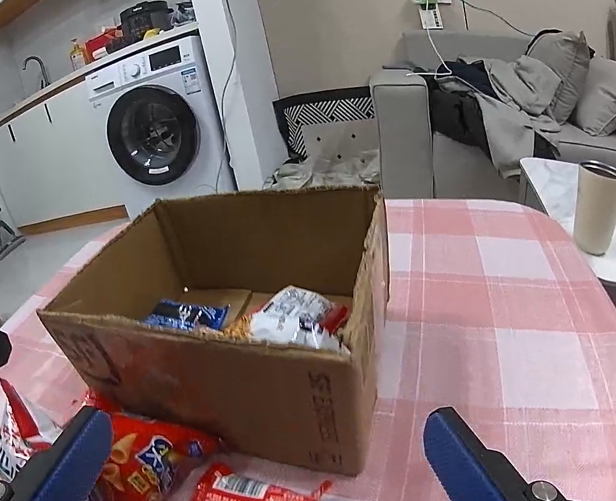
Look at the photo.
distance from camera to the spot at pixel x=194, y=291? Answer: Around 38.5 cm.
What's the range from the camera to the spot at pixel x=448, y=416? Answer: Around 9.6 cm.
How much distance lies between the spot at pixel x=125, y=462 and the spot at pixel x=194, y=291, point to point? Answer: Around 23.2 cm.
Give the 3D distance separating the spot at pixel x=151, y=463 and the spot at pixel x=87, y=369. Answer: Around 9.5 cm.
